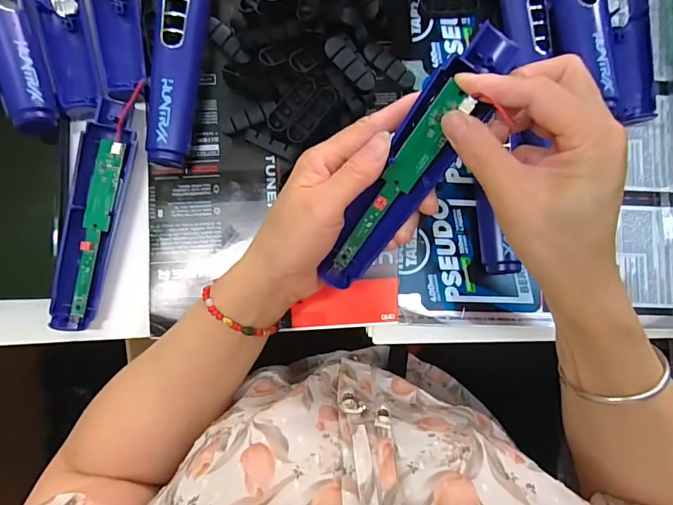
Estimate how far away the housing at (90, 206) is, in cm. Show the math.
Edges: (116, 102), (71, 331)
Physical span ≈ 17.8 cm
Apparent span = sqrt((116 - 71)^2 + (331 - 102)^2) = 233 px
Focal length ≈ 430 px
Distance from the camera = focal length * physical span / apparent span = 430 * 17.8 / 233 = 32.8 cm
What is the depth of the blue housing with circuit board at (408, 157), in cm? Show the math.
Edges: (504, 34), (325, 283)
Physical span ≈ 18.3 cm
Apparent span = sqrt((504 - 325)^2 + (283 - 34)^2) = 307 px
Distance from the camera = focal length * physical span / apparent span = 430 * 18.3 / 307 = 25.6 cm
